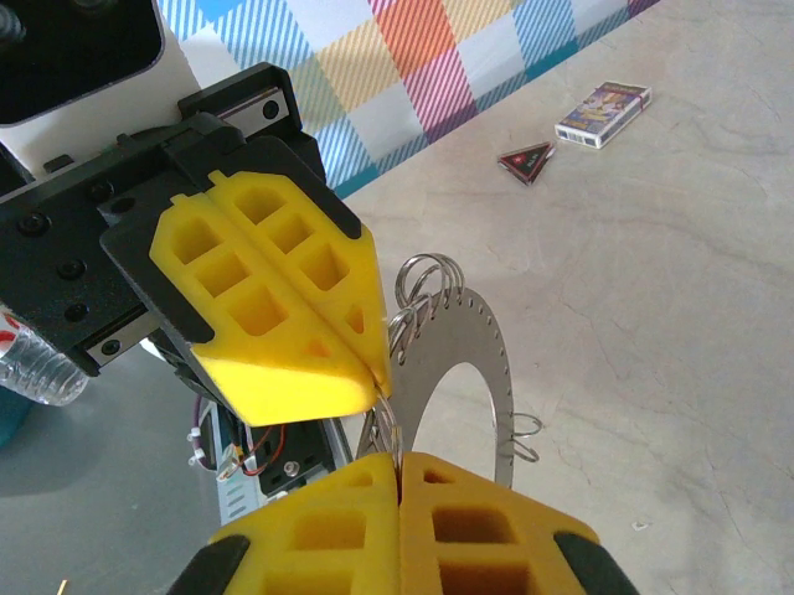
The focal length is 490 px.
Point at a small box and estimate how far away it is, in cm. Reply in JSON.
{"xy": [613, 104], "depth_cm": 53.4}
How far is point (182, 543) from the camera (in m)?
0.438
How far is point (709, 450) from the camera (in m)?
0.316
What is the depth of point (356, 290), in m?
0.112
